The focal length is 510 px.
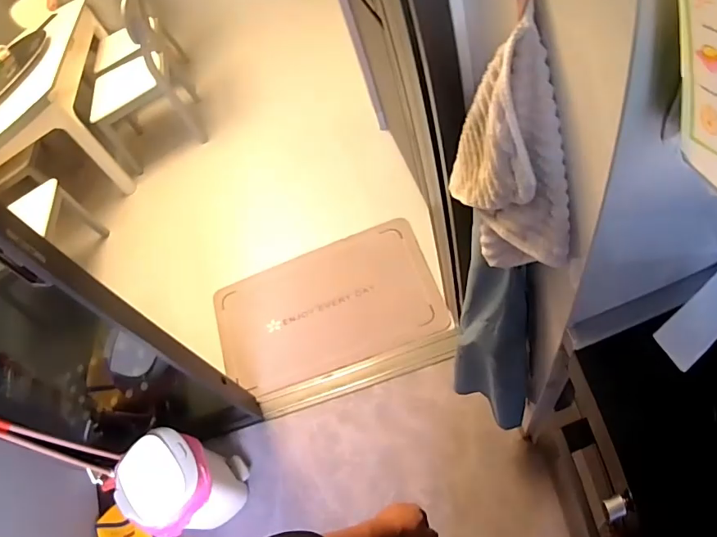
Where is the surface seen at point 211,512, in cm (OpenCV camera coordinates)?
(-45.7, 75.7, 139.2)

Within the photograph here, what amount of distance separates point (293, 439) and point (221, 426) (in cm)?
24.7

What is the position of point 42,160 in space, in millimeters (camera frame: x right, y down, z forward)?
(-1559, -597, 2139)

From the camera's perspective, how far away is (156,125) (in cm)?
251.2

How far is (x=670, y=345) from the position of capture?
25.08 inches

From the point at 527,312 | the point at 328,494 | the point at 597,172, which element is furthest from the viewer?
the point at 328,494

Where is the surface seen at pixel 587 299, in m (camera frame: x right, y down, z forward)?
(0.336, 0.036, 0.687)

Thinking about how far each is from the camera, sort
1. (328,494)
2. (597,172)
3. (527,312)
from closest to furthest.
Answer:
(597,172) → (527,312) → (328,494)

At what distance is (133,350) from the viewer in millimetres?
1501

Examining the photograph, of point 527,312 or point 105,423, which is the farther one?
point 105,423

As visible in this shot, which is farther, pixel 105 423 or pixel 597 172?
pixel 105 423

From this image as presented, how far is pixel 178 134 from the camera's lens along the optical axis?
2.421m

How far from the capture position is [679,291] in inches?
26.63

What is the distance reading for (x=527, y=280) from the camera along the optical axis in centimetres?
79.6

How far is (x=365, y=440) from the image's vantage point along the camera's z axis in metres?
1.457

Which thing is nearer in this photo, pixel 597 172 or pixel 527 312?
pixel 597 172

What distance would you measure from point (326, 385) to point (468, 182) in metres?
1.094

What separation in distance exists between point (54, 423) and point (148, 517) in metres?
0.588

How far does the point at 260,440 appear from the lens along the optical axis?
4.981 feet

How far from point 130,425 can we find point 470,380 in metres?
1.149

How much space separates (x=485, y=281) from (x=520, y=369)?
0.868 feet

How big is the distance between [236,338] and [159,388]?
1.071 feet

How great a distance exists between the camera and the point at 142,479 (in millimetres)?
1160
